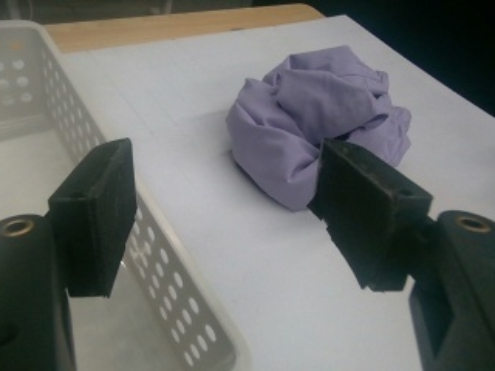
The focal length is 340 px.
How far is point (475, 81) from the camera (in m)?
0.682
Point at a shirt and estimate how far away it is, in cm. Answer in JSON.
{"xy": [317, 116], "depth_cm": 27.7}
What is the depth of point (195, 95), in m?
0.390
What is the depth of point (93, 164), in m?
0.090
